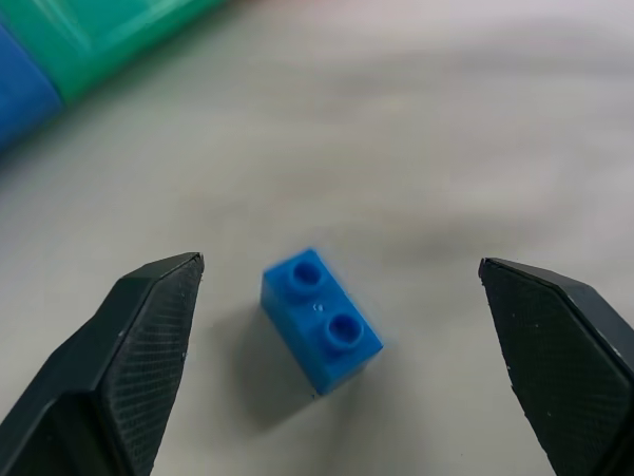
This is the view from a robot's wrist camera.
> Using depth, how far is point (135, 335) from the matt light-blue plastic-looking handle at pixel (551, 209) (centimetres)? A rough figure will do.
Not in the image
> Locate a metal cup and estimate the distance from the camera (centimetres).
Not in this picture
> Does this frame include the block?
Yes
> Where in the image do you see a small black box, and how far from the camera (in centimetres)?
Not in frame
